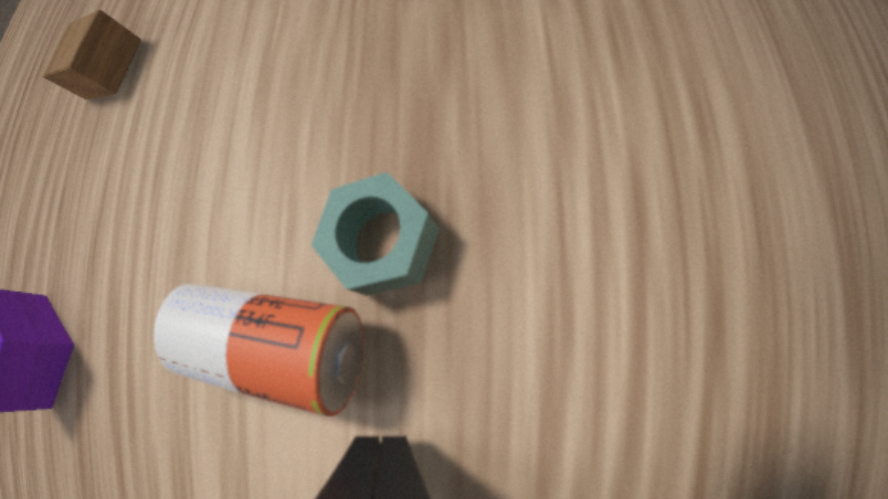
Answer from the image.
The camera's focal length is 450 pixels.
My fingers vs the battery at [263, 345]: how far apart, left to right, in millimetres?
Left by 25 mm.

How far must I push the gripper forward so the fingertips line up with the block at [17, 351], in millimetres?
About 21 mm.

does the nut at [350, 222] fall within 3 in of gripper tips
Yes.

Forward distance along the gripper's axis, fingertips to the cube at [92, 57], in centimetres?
About 8.2 cm.

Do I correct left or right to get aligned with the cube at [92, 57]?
Left.

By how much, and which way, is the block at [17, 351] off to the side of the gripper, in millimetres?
Left by 141 mm.

